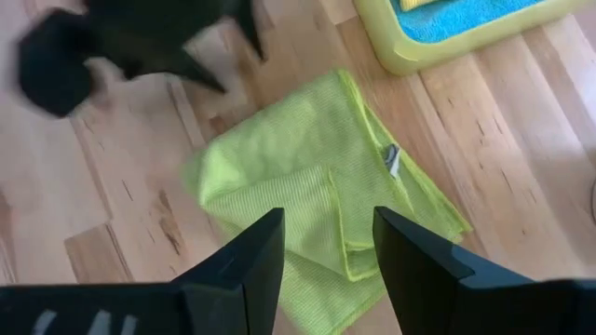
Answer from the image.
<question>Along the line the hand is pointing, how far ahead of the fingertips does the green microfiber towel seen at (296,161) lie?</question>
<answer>12.4cm</answer>
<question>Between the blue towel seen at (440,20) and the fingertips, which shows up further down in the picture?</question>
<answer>the fingertips</answer>
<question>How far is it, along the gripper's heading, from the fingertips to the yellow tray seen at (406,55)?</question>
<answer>10.5cm</answer>
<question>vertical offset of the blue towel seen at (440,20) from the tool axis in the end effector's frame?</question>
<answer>up 8.0cm</answer>
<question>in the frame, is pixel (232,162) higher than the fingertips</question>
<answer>yes</answer>
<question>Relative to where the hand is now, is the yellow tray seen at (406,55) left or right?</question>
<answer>right</answer>
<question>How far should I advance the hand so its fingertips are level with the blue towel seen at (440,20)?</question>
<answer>14.4cm</answer>
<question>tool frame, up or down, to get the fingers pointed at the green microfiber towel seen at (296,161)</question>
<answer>down</answer>
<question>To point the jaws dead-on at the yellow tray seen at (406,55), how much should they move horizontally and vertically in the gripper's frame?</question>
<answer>right 5.4cm, up 5.6cm</answer>
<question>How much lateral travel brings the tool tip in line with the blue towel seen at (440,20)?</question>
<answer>right 8.8cm</answer>
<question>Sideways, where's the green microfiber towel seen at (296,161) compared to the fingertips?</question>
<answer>left 1.5cm</answer>
